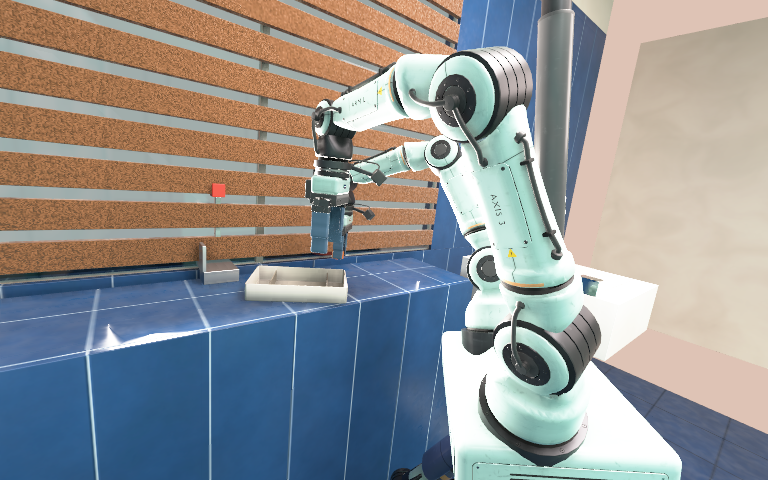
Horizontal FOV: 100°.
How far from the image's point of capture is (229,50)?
937mm

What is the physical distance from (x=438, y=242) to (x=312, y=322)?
3.159 ft

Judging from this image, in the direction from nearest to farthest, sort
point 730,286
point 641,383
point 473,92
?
point 473,92 < point 641,383 < point 730,286

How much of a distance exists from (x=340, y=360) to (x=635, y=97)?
384.3 centimetres

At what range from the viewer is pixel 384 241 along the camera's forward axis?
1445 millimetres

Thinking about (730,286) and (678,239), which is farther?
(678,239)

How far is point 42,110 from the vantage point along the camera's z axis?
2.417 ft

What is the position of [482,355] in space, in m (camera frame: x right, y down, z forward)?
(0.205, 0.241, 0.678)

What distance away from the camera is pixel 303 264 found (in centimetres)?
123.4

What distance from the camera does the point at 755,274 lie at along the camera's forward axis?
2.625 metres

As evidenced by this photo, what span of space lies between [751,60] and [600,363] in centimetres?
270.5

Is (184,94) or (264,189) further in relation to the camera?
(264,189)

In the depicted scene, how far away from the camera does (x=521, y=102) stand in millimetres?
350

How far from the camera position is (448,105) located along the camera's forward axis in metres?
0.340

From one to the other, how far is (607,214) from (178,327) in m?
3.913

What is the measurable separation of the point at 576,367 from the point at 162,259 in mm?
1035

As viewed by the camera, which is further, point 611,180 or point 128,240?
point 611,180

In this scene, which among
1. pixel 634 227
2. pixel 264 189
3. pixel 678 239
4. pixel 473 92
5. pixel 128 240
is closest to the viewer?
pixel 473 92

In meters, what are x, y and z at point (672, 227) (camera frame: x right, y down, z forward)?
(2.672, -0.116, 3.012)

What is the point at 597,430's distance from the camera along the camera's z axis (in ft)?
1.580

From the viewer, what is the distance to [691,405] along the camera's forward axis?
2.010 meters

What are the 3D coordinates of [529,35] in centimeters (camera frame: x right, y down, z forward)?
(80.1, -112.6, 179.0)

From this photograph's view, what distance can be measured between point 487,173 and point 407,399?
106.6 cm
